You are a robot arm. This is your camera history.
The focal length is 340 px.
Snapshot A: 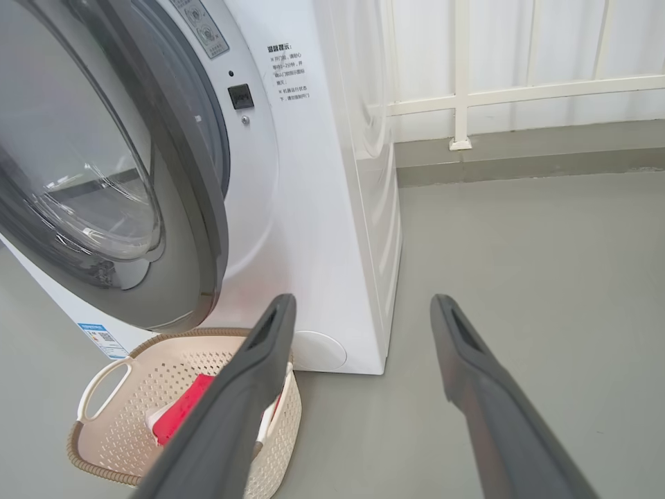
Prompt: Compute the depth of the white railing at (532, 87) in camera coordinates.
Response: 1.136 m

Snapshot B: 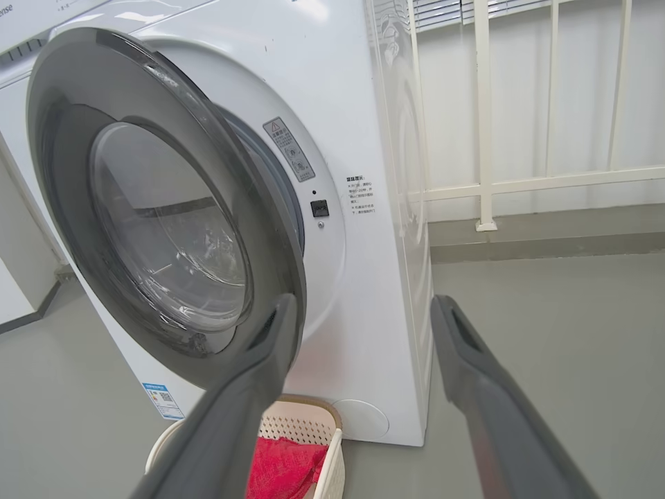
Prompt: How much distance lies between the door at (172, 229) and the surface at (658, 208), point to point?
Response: 1.619 m

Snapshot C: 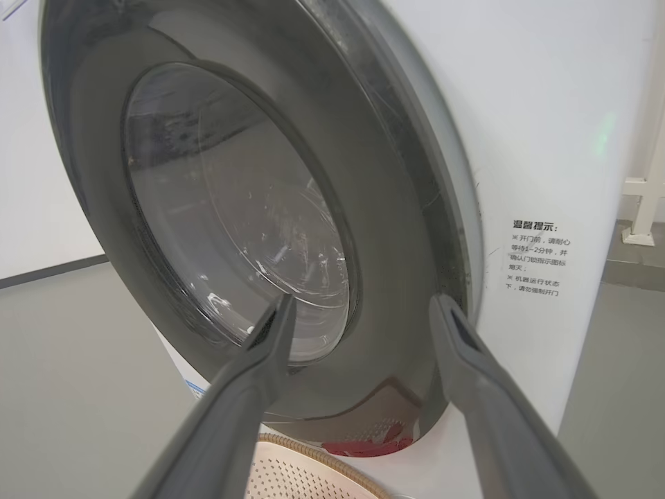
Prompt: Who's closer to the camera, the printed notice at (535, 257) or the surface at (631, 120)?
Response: the surface at (631, 120)

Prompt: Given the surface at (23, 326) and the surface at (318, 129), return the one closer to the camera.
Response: the surface at (318, 129)

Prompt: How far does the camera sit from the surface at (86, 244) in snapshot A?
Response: 0.488 m

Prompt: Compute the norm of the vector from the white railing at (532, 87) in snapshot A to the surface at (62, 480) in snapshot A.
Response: 1.587 m

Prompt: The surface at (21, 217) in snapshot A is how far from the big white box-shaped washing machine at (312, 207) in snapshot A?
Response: 0.425 m

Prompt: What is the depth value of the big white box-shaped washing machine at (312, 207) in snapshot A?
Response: 0.413 m

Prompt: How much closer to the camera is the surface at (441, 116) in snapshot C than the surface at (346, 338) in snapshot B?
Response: 0.340 m

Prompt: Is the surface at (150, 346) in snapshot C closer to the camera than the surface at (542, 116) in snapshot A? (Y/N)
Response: Y

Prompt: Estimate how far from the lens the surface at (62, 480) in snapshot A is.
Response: 0.559 m

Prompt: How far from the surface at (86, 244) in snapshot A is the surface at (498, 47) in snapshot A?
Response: 1.299 m

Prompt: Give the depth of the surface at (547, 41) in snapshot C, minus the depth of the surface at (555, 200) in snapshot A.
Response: -0.840 m

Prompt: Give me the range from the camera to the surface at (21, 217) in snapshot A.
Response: 0.496 m

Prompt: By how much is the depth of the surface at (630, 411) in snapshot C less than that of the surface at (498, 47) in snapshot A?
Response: 0.574 m

